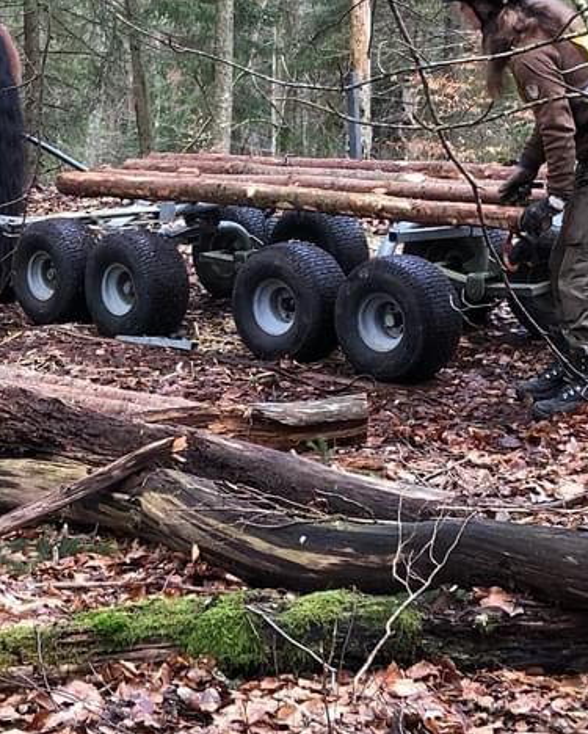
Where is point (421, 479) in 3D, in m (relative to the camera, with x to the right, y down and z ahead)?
(0.53, 0.46, 5.42)

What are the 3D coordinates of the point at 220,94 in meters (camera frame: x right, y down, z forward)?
(-1.07, -3.99, 18.42)

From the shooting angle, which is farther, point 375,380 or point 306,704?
point 375,380

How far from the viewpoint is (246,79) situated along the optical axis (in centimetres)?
2054

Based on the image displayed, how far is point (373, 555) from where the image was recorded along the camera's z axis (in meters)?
4.18

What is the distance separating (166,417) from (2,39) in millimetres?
4345

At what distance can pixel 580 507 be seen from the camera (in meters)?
4.69

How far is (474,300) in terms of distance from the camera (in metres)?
7.28

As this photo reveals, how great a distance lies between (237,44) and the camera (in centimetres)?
2068

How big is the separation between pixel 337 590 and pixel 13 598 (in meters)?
1.23

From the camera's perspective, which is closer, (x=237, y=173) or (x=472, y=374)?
(x=472, y=374)

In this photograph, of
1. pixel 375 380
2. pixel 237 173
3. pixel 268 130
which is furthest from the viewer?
pixel 268 130

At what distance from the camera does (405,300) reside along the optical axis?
6.73m

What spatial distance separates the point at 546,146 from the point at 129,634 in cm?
333

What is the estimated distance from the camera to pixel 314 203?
7.18m

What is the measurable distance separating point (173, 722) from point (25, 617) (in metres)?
0.85

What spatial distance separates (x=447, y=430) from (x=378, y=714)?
103 inches

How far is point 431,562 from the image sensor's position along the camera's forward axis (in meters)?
4.11

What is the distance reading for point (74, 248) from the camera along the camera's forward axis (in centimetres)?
831

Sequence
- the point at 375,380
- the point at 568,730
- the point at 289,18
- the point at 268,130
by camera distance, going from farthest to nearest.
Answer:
the point at 268,130
the point at 289,18
the point at 375,380
the point at 568,730

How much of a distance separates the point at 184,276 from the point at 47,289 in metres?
1.15

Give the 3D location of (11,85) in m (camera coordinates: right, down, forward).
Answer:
(-1.97, -1.97, 8.66)

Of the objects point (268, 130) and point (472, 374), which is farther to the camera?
point (268, 130)
